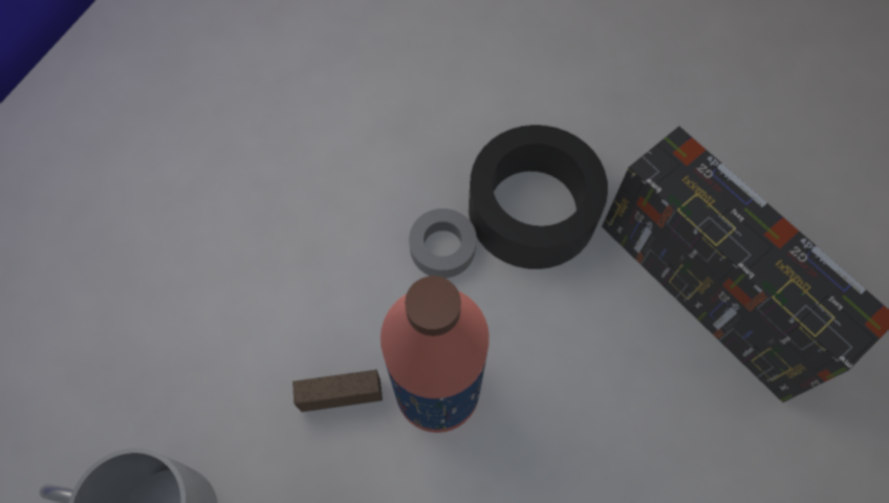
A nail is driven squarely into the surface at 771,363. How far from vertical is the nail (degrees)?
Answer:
about 90°
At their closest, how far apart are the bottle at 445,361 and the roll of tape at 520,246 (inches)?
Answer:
about 3.5 inches
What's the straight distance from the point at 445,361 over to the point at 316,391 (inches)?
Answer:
about 6.7 inches
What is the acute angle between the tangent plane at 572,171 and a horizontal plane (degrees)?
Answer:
about 90°
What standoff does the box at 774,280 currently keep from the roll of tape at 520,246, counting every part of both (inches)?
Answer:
about 0.2 inches
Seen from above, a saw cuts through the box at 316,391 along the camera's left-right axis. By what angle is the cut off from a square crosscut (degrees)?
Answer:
about 82°
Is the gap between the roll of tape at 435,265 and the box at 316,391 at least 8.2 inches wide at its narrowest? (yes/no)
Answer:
no
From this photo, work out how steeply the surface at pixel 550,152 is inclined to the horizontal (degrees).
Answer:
about 90°
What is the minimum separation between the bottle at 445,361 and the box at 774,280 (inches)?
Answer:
about 6.6 inches
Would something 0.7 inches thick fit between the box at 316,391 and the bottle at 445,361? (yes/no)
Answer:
no
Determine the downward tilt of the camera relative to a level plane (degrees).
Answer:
about 67°
